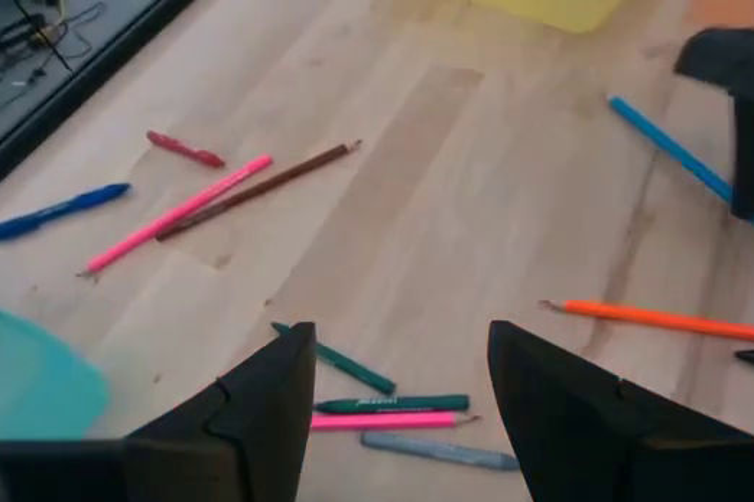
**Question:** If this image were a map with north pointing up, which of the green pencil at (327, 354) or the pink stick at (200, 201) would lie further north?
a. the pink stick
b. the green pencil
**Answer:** a

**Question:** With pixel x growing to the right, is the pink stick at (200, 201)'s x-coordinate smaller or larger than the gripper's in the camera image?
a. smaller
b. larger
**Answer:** a

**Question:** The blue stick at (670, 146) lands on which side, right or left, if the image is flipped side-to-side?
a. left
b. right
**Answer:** a

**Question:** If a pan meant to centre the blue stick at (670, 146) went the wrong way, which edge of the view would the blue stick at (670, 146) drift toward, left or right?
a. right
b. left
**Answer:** a

